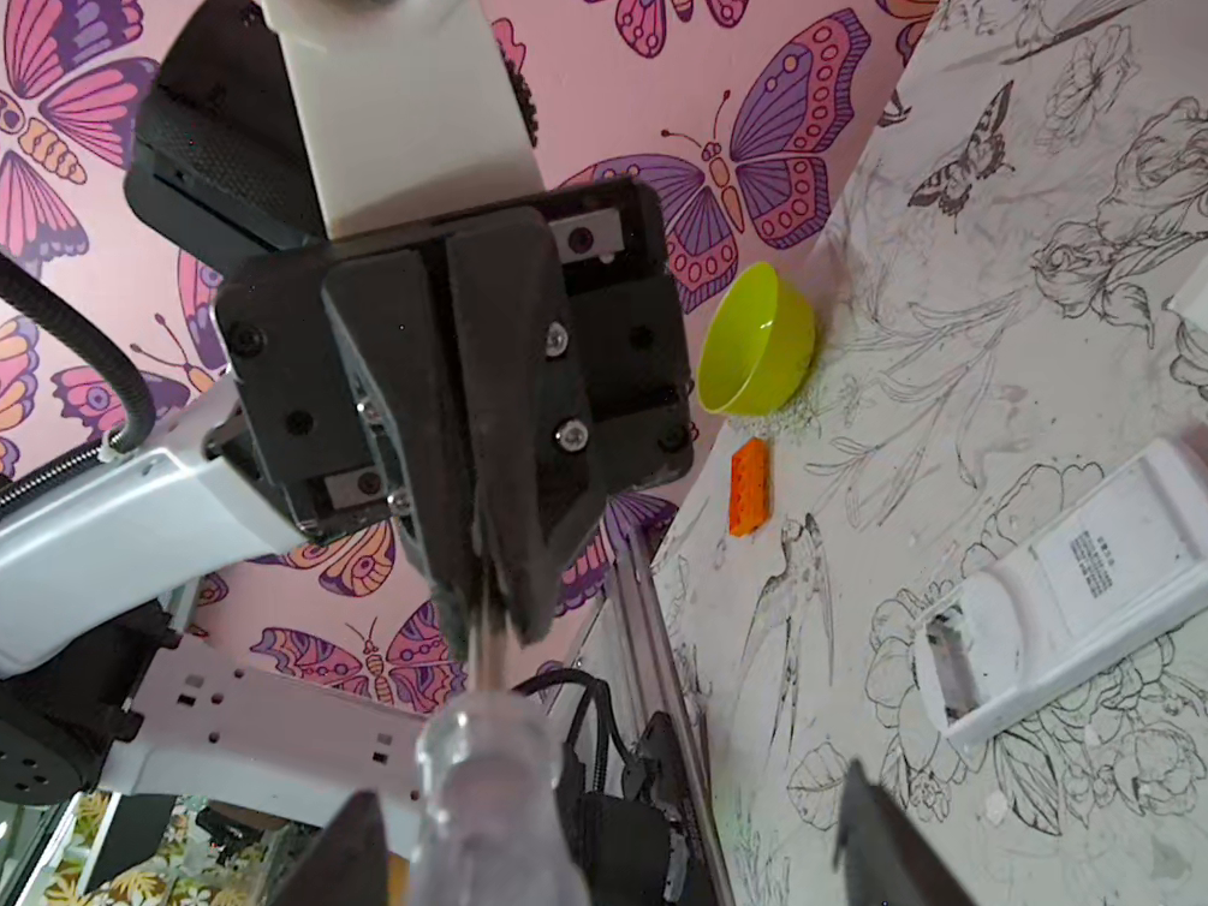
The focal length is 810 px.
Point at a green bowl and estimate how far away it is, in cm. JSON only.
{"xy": [755, 383], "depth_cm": 55.9}
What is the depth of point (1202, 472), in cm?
28.6
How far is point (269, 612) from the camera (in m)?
0.799
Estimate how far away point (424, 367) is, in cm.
14.1
